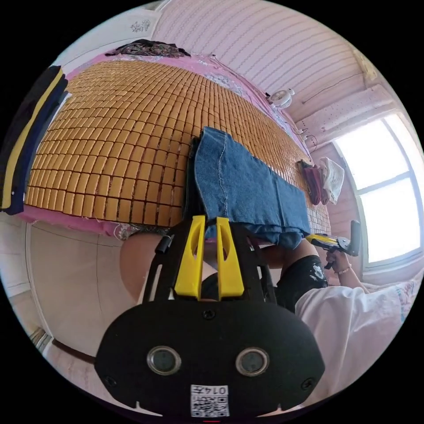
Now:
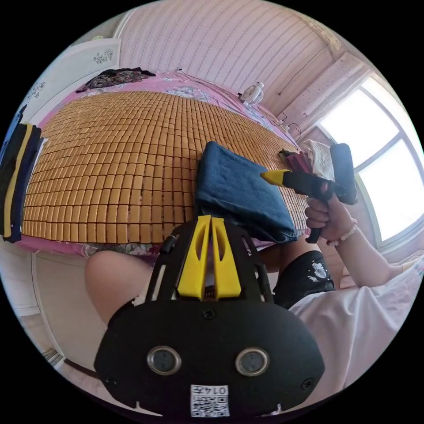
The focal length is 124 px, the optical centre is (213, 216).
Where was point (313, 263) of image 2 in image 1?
[314, 265]
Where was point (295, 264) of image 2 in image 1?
[297, 264]
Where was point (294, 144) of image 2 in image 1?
[308, 155]
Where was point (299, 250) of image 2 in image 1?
[301, 253]
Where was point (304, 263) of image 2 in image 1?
[306, 265]
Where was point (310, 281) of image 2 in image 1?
[311, 279]
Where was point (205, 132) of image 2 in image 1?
[243, 128]
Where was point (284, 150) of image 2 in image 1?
[303, 161]
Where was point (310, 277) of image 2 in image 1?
[311, 276]
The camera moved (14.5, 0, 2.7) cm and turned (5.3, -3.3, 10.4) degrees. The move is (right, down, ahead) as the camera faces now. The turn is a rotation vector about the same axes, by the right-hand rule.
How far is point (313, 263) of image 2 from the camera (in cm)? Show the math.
In image 1: (314, 265)
Lens distortion: too large to triangulate
Depth by eye ≈ 38.2 cm
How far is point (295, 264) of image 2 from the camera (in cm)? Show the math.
In image 1: (297, 264)
Lens distortion: too large to triangulate
Depth by eye ≈ 43.1 cm
